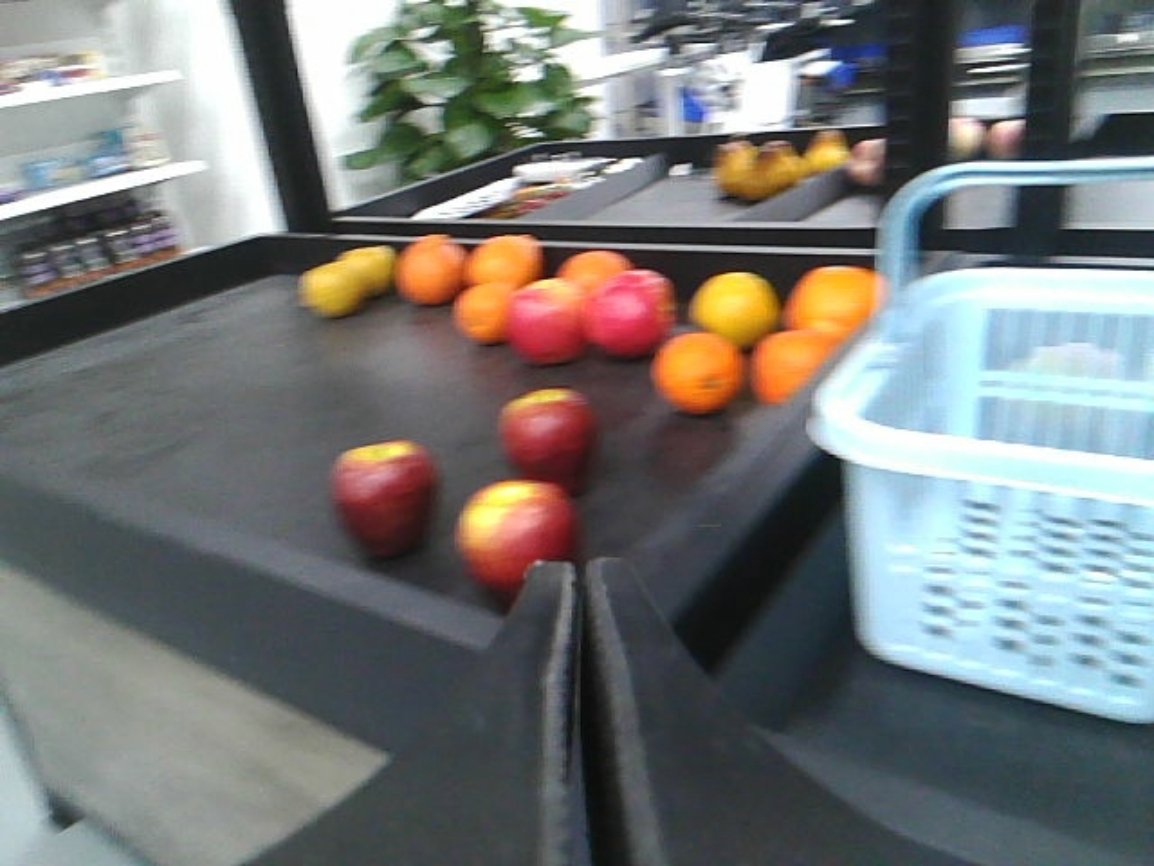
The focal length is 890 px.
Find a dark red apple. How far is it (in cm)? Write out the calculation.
Position in the image: (386, 482)
Endpoints: (384, 442), (384, 556)
Size in pixels = 556 - 442 = 114 px
Physical size ≈ 8.1 cm
Depth = focal length * physical size / size in pixels = 890 * 8.1 / 114 = 63.2 cm
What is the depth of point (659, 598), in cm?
45.9
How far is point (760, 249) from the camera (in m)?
1.064
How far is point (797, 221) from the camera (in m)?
1.427
